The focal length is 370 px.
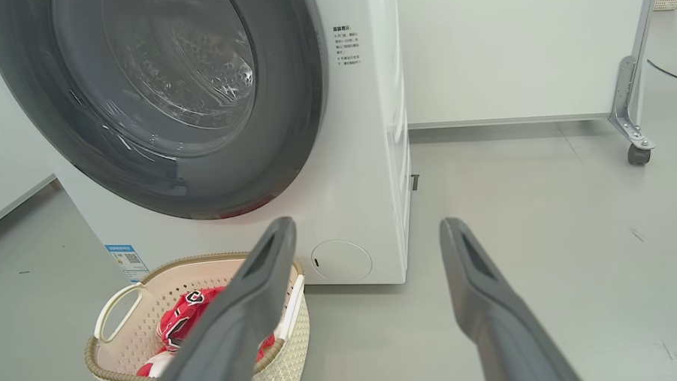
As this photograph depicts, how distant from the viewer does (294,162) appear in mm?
477

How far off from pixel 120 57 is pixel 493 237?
2.381 ft

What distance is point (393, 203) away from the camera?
544mm

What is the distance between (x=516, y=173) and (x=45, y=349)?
1094 millimetres

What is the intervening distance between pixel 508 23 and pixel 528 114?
26.1cm

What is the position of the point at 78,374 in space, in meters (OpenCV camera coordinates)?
(-0.450, 0.319, 0.640)

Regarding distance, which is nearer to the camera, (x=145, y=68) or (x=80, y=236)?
(x=145, y=68)

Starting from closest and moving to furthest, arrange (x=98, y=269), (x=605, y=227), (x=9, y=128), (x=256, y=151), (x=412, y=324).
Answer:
(x=256, y=151) → (x=412, y=324) → (x=605, y=227) → (x=98, y=269) → (x=9, y=128)

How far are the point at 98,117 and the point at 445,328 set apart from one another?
2.028 feet

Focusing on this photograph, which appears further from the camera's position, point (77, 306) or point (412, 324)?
point (77, 306)

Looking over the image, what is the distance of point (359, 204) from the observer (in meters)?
0.55

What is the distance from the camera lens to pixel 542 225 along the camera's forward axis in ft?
2.47

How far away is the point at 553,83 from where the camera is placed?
95.0cm

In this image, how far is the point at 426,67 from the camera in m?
1.00

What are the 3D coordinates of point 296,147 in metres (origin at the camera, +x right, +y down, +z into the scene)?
(-0.052, -0.053, 0.462)

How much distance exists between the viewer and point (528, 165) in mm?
953

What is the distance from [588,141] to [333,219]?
0.84 m

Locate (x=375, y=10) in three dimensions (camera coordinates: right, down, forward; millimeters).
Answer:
(42, -203, 419)

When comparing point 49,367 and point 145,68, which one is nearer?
point 145,68

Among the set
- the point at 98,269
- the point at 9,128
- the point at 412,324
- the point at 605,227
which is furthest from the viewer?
the point at 9,128

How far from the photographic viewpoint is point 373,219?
566 millimetres

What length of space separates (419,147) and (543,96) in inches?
14.25

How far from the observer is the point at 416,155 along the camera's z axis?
1.09 metres
